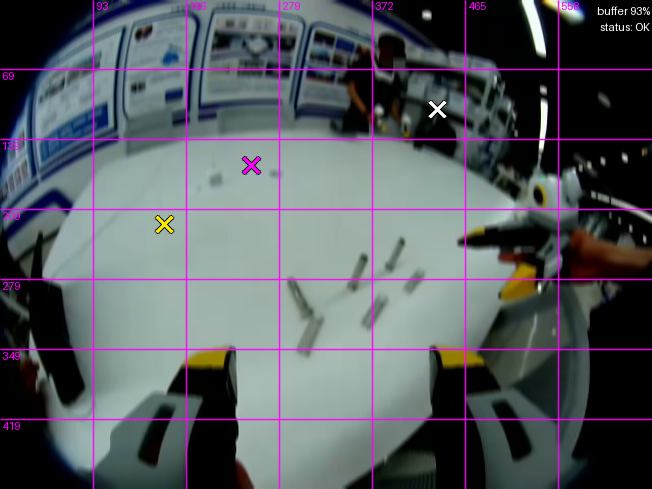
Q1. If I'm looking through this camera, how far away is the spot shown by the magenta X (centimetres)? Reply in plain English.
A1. The z-distance from the camera to the spot shown by the magenta X is 57.6cm.

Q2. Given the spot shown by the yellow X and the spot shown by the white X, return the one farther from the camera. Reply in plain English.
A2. Of the spot shown by the yellow X and the spot shown by the white X, the more distant from the viewpoint is the spot shown by the white X.

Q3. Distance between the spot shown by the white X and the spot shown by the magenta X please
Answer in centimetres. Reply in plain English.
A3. The distance from the spot shown by the white X to the spot shown by the magenta X is 261.9cm.

